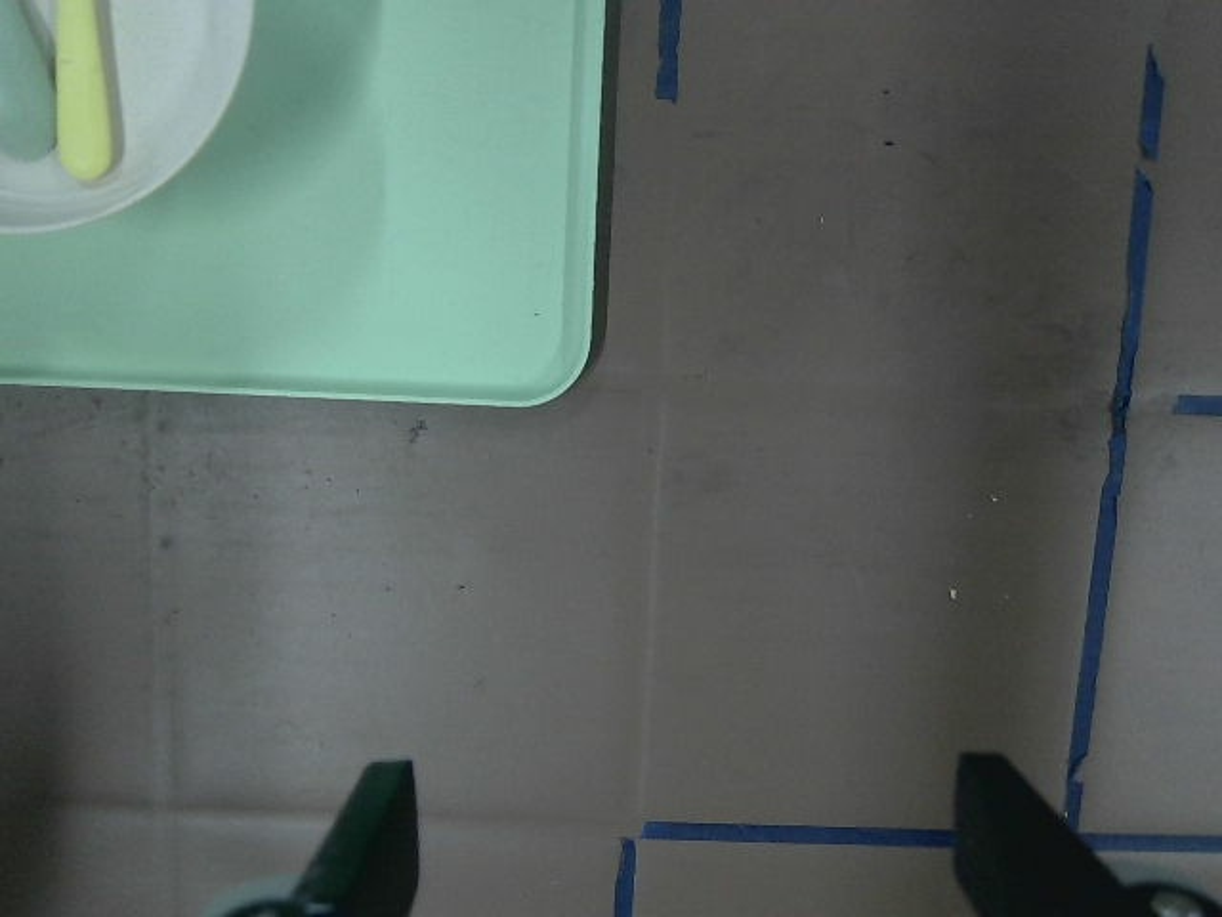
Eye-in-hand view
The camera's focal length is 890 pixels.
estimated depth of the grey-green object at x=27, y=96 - 409 mm.
